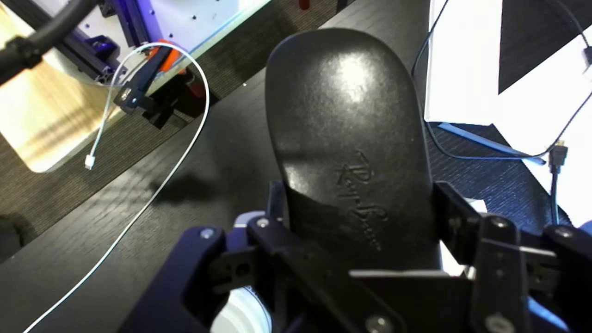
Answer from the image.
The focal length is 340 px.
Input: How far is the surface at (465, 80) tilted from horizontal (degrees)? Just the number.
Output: 2
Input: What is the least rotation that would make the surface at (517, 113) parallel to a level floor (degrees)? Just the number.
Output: 0
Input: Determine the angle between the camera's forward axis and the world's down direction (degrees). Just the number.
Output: 1
